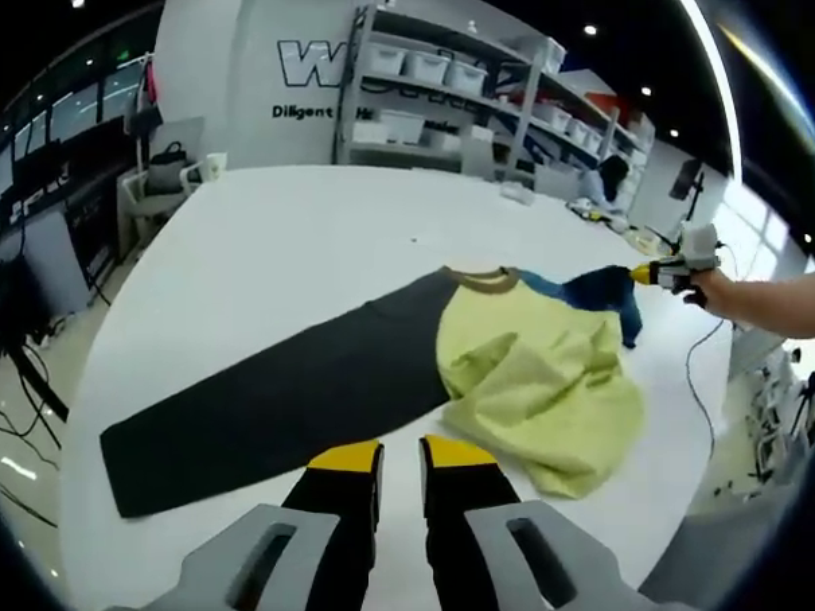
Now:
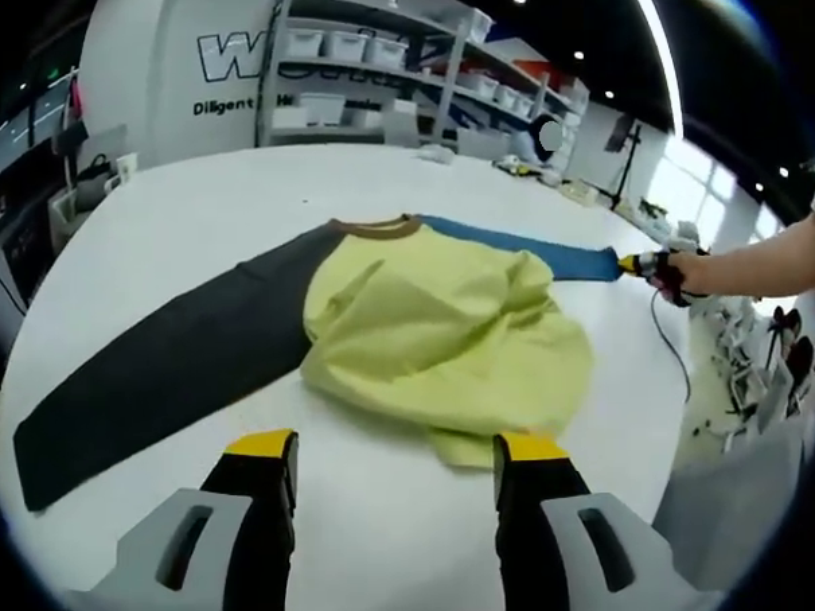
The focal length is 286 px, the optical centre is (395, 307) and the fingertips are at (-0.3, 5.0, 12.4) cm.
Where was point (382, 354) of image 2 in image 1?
[509, 406]
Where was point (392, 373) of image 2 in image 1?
[513, 420]
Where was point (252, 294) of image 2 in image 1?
[386, 335]
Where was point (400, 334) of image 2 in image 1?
[521, 391]
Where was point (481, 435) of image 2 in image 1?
[563, 471]
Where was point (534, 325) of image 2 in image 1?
[605, 385]
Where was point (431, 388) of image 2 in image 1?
[533, 432]
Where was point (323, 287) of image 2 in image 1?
[449, 337]
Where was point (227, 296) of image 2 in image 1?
[363, 334]
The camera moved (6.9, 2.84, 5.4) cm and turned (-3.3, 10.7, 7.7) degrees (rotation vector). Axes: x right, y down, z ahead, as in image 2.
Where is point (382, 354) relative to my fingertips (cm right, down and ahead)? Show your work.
Match in image 1: (509, 406)
Lens distortion: too large to triangulate
Estimated depth ≈ 17.2 cm
Right of the camera = (x - centre x) × depth / focal length = (382 - 395) × 17.2 / 286 = -0.8 cm
Down from the camera = (y - centre y) × depth / focal length = (354 - 307) × 17.2 / 286 = 2.8 cm
From the fingertips = (right, down, depth) - fingertips = (-0.8, 2.8, 17.2) - (-0.3, 5.0, 12.4) = (-0.5, -2.2, 4.8) cm
Would the fingertips close on that exact spot? no
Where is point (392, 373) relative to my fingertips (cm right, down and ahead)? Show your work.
Match in image 1: (513, 420)
Lens distortion: too large to triangulate
Estimated depth ≈ 17.7 cm
Right of the camera = (x - centre x) × depth / focal length = (392 - 395) × 17.7 / 286 = -0.2 cm
Down from the camera = (y - centre y) × depth / focal length = (373 - 307) × 17.7 / 286 = 4.1 cm
From the fingertips = (right, down, depth) - fingertips = (-0.2, 4.1, 17.7) - (-0.3, 5.0, 12.4) = (0.1, -0.9, 5.3) cm
Would the fingertips close on that exact spot? no
